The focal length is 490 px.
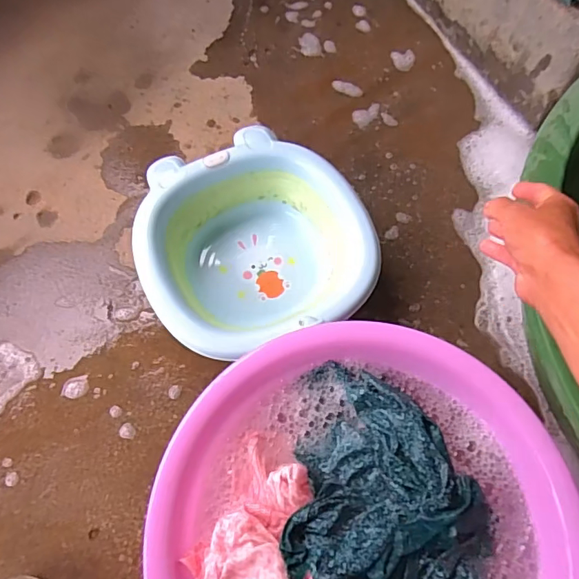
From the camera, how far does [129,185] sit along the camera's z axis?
2.406 ft

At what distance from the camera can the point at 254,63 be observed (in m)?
0.840

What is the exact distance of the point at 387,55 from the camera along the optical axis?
0.856 m

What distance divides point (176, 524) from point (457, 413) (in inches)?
11.74

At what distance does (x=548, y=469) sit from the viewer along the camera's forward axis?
1.494 feet

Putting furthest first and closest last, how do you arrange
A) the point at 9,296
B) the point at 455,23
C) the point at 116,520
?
the point at 455,23 → the point at 9,296 → the point at 116,520

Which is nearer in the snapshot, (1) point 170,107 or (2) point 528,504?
(2) point 528,504

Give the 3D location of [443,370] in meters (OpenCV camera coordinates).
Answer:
(0.164, 0.086, 0.523)

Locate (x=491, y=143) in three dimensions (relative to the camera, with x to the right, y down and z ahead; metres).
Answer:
(0.317, -0.228, 0.767)

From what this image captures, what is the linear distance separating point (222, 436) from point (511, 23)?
27.83 inches

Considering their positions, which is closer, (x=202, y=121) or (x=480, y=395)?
(x=480, y=395)

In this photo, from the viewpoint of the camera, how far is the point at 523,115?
769 mm

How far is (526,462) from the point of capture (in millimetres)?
473

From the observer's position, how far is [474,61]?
32.71 inches

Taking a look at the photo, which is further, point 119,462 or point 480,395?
point 119,462

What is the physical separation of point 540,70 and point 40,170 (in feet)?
2.474

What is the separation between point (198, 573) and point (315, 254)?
39.8cm

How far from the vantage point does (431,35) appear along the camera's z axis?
2.883ft

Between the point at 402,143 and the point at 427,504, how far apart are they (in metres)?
0.534

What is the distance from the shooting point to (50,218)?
709 millimetres

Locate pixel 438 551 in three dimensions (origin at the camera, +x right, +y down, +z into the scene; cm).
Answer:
(13.5, 23.6, 44.3)

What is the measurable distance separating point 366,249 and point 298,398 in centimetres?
19.8

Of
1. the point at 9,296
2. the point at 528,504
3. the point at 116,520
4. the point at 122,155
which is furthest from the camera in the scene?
the point at 122,155
